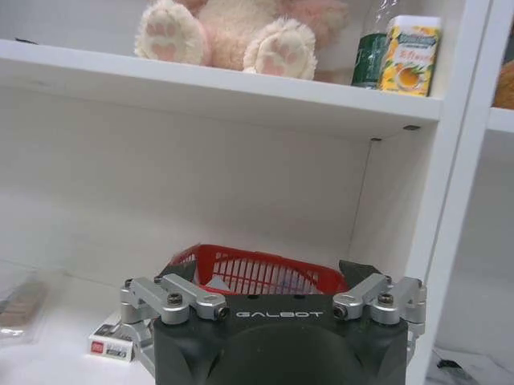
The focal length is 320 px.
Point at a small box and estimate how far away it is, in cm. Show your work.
Position in the image: (413, 35)
Edges: (385, 50), (435, 58)
Size in the image = √((435 − 385)² + (58 − 50)²) = 51 px
True size ≈ 4.5 cm
Depth = focal length × true size / size in the image = 320 × 4.5 / 51 = 28.2 cm
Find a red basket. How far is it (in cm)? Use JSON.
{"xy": [249, 272], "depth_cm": 53.2}
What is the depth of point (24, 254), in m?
0.593
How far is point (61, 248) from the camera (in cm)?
58.3
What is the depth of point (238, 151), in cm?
52.5
